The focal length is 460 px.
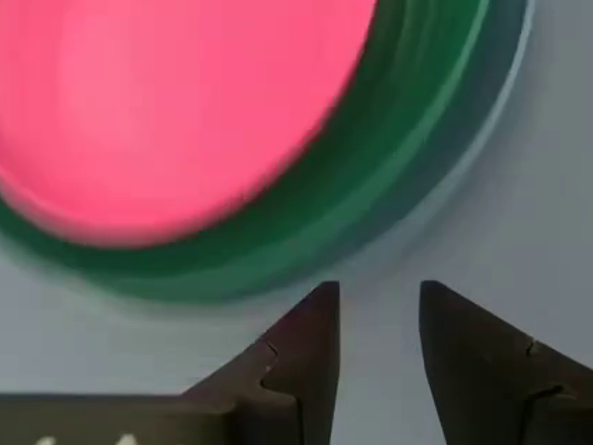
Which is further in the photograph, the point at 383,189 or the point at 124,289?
the point at 124,289

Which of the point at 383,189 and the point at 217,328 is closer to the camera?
the point at 383,189

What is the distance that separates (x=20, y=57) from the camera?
0.696 ft

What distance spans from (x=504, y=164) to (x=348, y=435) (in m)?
0.12

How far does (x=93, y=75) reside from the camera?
204mm

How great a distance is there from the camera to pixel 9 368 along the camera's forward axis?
0.23 m

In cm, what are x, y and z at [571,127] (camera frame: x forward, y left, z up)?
(16.2, -10.3, 3.6)

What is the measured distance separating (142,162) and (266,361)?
0.14m

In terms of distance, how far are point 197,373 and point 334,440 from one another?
63 millimetres

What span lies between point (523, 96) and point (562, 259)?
0.06 metres

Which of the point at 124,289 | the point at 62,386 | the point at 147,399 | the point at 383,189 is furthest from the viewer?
the point at 62,386

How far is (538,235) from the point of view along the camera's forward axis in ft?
0.52

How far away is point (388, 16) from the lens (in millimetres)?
157

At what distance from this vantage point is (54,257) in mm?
189

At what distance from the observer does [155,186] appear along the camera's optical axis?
0.18m

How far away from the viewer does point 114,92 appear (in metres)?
0.20

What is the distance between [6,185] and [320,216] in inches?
5.11

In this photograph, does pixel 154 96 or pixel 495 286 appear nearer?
pixel 495 286

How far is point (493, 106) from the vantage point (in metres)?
0.17

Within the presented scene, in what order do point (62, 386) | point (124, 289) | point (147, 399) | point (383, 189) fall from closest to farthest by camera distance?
point (147, 399) < point (383, 189) < point (124, 289) < point (62, 386)

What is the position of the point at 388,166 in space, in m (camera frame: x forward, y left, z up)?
(0.149, -0.030, 0.018)

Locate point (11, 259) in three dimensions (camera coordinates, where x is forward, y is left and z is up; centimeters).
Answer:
(23.8, 14.1, -1.9)

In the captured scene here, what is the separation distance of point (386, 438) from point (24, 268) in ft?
0.62
